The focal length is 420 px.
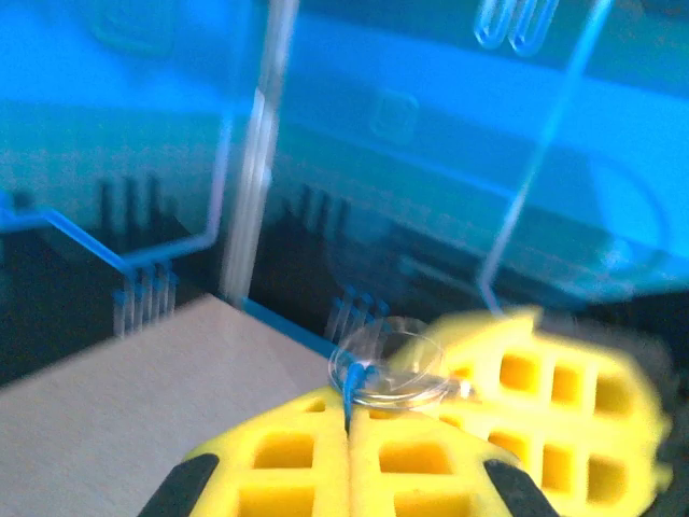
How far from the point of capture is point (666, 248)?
0.58m

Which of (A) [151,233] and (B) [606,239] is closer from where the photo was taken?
(B) [606,239]

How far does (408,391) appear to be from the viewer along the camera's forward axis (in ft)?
0.30

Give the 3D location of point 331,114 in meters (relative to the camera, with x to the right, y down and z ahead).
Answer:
(-0.024, -0.262, 0.767)

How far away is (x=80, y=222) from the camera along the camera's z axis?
595 mm

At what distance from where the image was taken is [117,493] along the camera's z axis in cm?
49.8

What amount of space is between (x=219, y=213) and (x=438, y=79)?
1.590 feet

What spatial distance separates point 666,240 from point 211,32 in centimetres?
74.7

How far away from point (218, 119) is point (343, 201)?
10.66 inches

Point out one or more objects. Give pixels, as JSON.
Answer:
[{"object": "slim blue-headed key", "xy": [353, 379]}, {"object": "thin grey metal keyring", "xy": [388, 361]}]

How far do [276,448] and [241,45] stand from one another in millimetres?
778

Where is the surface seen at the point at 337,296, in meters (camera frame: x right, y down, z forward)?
(-0.014, 0.080, 0.865)

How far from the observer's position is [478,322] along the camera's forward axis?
11.0cm

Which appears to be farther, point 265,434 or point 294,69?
point 294,69

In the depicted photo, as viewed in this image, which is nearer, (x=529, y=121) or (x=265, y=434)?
(x=265, y=434)

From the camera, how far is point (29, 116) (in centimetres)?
49.0

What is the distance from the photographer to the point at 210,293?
0.93m

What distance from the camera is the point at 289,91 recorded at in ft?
2.60
